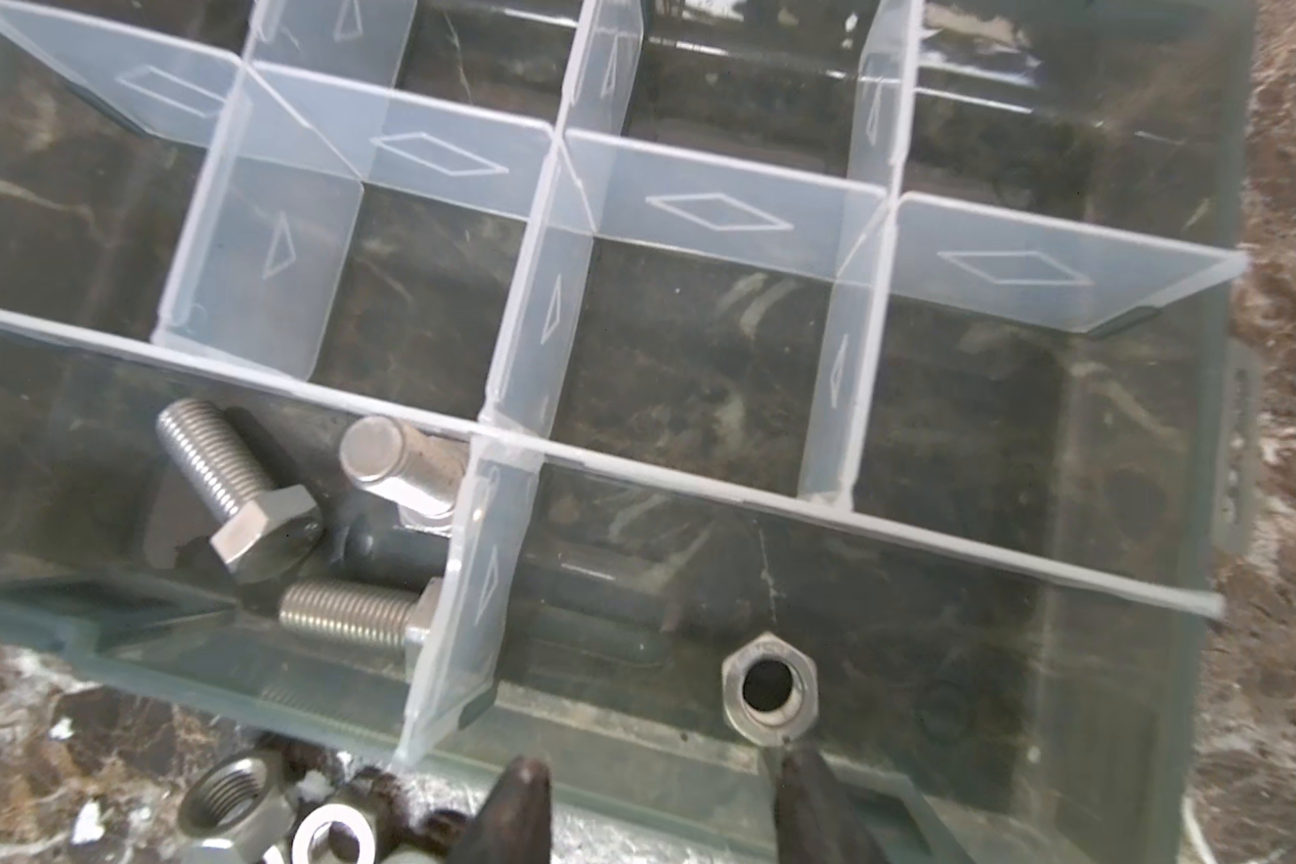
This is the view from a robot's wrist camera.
Calling sorted(objects, key=lambda o: o.y) on pixel coordinates with y pointing down, which is last, the silver nut at (773, 695) or the translucent divider at (160, 80)?
=> the silver nut
Of left or right, which half of the picture contains the translucent divider at (160, 80)?
=> left
Tearing strips off a print of this image starting at its bottom, which of the translucent divider at (160, 80) or the silver nut at (773, 695) is torn away first?
=> the silver nut
To help someone find the silver nut at (773, 695), should I tell them to look left of the translucent divider at (160, 80) in the image?
=> no
